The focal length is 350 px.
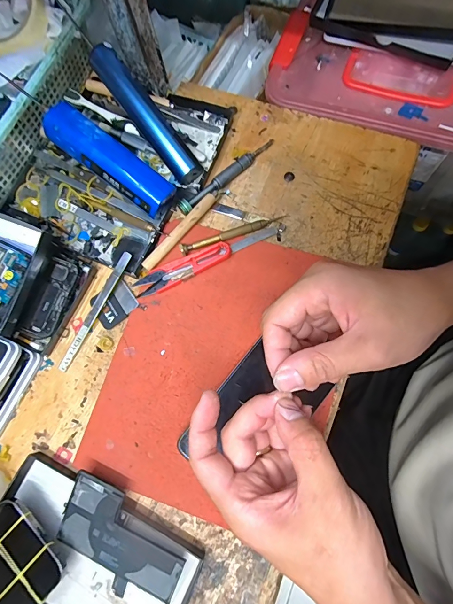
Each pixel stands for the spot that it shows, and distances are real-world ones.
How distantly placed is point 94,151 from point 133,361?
20.0cm

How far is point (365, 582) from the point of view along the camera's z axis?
185mm

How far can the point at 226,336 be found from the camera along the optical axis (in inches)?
12.97

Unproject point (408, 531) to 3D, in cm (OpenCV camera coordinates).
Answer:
(18.0, 22.8, 34.5)

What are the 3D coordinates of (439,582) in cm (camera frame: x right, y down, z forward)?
(19.8, 26.1, 32.4)

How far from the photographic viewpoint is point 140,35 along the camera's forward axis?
1.120 feet

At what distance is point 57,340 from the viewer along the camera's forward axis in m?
0.35

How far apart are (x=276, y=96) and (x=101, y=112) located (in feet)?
0.69

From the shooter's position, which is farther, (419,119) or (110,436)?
(419,119)

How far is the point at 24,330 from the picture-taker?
0.34m

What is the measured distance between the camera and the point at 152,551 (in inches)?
10.95

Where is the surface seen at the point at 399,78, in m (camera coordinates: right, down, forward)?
(0.208, -0.269, 0.418)

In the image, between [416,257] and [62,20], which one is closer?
[62,20]

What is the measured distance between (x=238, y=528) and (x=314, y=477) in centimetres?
5.4

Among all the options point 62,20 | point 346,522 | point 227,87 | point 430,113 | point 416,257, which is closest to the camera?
point 346,522

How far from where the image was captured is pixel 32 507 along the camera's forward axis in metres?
0.30

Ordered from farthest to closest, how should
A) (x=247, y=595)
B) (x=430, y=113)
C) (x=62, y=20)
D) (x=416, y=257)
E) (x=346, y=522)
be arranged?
(x=416, y=257), (x=430, y=113), (x=62, y=20), (x=247, y=595), (x=346, y=522)

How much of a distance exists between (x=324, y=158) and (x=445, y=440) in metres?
0.30

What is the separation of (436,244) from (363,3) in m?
0.54

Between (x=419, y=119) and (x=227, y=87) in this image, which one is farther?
(x=227, y=87)

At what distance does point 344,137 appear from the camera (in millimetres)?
373

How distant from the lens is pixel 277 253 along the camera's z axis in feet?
1.13

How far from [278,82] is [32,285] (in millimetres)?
380
